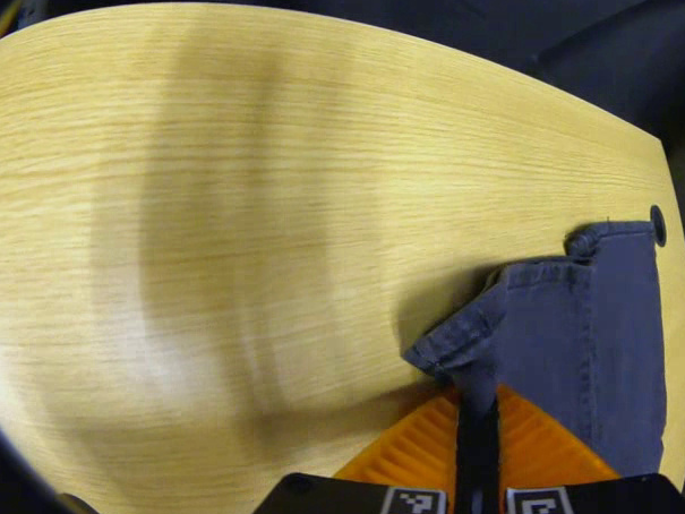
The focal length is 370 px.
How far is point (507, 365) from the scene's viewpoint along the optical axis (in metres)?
0.174

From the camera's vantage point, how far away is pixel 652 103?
15.96 inches

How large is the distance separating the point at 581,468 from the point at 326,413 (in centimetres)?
10.4

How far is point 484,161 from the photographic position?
200mm

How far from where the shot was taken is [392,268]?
0.168 metres

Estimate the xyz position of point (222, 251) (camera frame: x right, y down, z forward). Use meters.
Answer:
(-0.049, -0.002, 0.140)

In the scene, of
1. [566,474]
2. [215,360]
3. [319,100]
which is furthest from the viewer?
[319,100]

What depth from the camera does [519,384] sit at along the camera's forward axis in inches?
6.89

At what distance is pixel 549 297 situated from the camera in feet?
0.638

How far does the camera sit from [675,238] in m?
0.348

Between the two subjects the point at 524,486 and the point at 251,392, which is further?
the point at 251,392

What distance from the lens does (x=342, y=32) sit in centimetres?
16.8

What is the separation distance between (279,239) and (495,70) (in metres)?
0.205

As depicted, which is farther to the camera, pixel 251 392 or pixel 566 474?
pixel 251 392

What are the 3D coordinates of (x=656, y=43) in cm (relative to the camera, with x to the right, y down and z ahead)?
(44.4, -40.2, 31.2)

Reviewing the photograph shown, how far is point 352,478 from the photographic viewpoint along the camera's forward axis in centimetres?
8.8

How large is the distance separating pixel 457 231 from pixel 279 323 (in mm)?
107

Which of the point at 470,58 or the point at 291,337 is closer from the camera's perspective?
the point at 291,337

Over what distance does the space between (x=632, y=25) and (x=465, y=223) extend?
1.738 feet

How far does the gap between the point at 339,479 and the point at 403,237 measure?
125 mm

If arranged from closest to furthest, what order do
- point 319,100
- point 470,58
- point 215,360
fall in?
1. point 215,360
2. point 319,100
3. point 470,58

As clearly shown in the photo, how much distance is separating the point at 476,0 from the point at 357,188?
0.505 metres

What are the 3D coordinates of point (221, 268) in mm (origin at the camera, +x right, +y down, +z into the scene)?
(-49, 5, 139)
